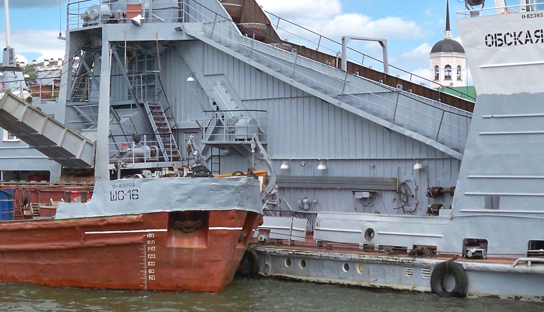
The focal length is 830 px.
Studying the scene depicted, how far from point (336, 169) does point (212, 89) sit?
16.3 ft

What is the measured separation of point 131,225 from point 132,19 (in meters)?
8.88

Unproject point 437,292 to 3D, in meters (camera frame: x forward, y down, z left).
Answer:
(18.29, 2.91, -3.52)

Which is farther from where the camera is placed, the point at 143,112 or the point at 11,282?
the point at 143,112

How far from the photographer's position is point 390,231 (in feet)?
65.3

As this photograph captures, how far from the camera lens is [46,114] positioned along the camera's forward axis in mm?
22886

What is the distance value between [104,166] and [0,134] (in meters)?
6.68

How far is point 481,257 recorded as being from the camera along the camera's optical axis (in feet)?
60.2

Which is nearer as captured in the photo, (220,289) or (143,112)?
(220,289)

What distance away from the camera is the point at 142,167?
23400 millimetres

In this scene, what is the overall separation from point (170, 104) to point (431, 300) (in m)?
12.0

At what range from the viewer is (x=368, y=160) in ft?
71.3

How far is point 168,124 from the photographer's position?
2635 centimetres

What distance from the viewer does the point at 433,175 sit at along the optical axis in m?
20.5

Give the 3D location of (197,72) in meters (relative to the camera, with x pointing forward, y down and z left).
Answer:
(25.60, -2.57, 2.31)

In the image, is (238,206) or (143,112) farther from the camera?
(143,112)

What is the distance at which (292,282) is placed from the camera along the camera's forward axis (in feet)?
67.6

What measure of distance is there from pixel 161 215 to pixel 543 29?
9.04m

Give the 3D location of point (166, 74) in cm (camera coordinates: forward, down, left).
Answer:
(2676, -263, 343)

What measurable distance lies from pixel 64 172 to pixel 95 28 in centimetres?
467

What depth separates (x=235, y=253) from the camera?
1896cm
